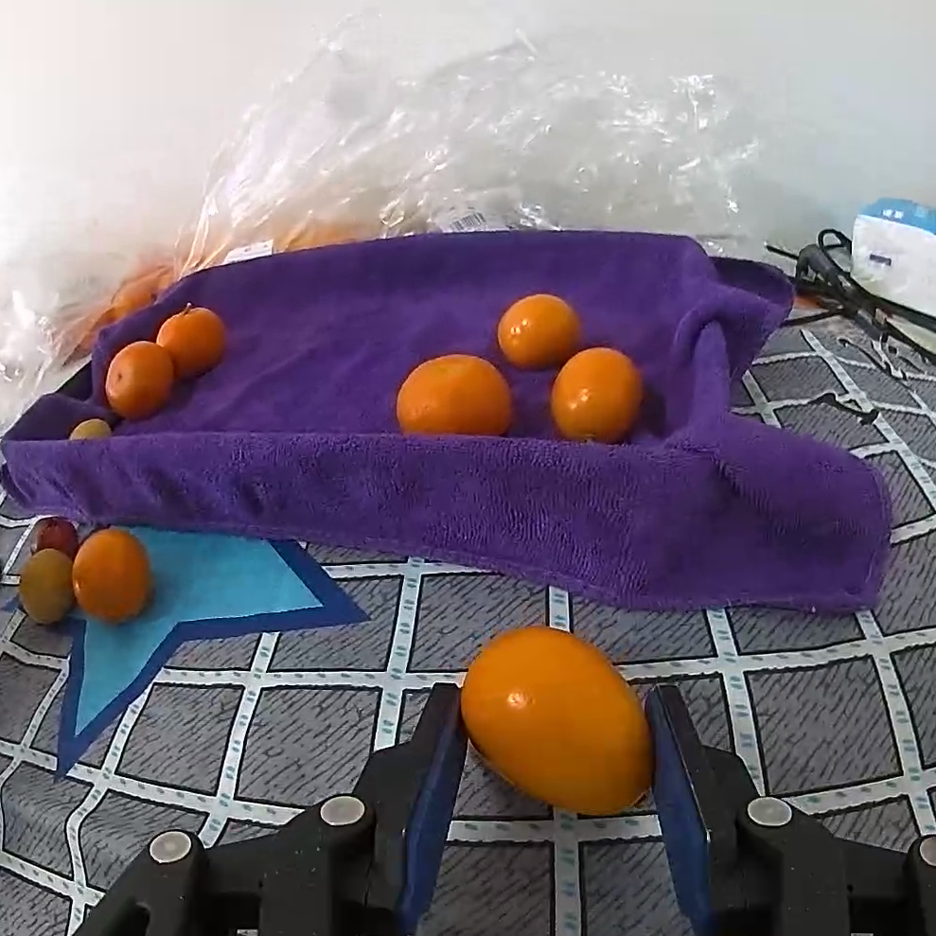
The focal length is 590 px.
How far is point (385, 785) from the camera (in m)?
0.08
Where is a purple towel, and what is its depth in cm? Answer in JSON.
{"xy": [403, 496], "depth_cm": 15.9}
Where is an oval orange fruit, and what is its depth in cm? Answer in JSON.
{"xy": [557, 717], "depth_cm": 9.8}
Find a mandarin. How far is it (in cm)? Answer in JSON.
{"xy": [452, 397], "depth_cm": 18.2}
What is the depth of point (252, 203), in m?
0.35
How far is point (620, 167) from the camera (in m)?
0.33
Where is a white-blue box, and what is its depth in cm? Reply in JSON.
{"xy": [916, 261], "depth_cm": 28.4}
